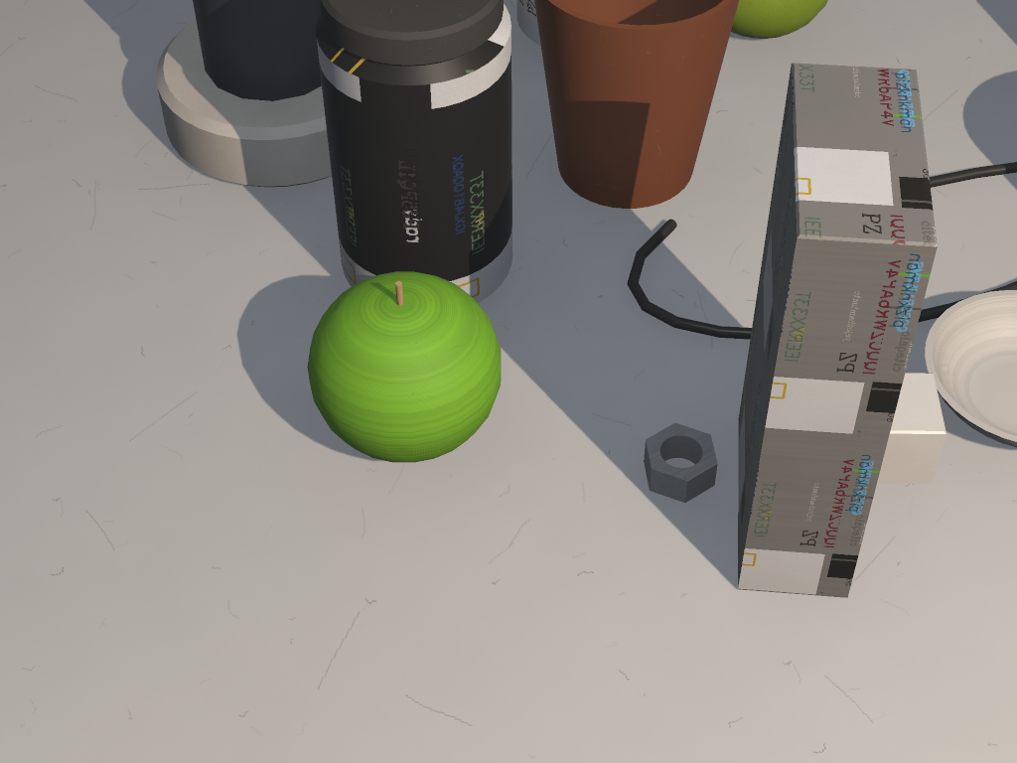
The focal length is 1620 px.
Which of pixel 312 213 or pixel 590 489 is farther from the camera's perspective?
pixel 312 213

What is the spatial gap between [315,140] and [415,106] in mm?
139

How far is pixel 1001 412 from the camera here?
0.651 metres

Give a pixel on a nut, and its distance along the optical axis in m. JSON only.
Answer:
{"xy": [684, 448], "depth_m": 0.637}

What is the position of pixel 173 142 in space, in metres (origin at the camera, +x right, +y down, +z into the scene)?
(-0.158, -0.112, 0.764)

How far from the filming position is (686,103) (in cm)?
69.7

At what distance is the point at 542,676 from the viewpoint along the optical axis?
1.885ft

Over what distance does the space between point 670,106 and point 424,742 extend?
11.57 inches

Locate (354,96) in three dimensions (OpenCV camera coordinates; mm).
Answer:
(-58, -107, 611)

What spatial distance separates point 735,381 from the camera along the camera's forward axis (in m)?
0.670

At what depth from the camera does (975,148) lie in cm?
77.0

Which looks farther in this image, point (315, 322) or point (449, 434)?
point (315, 322)

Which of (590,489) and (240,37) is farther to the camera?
(240,37)

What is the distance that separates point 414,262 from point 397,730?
0.653ft

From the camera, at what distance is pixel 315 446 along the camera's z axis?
0.647 metres

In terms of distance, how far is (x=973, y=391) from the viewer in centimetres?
65.9

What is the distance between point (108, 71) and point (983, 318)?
0.442m

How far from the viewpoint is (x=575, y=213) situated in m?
0.740
